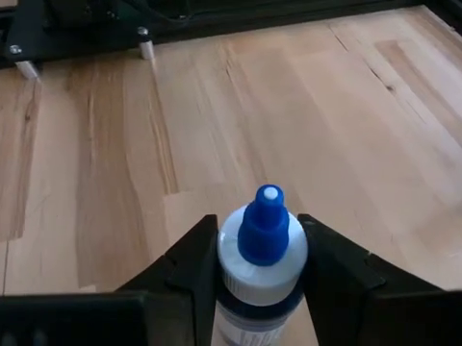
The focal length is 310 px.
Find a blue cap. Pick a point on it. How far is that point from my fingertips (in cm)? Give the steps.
Where the fingertips would meet: at (262, 228), depth ≈ 10.9 cm
Blue cap: at (262, 232), depth ≈ 8.0 cm
Forward = object depth − fingertip depth = 8.0 − 10.9 = -2.9 cm
Right of the fingertips ≈ -0.3 cm
Down from the fingertips ≈ -0.4 cm
Distance = √(forward² + right² + down²) = √((-2.9)² + (-0.3)² + (-0.4)²) = 2.9 cm
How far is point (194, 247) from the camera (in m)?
0.08
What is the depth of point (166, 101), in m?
0.27
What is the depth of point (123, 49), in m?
0.30
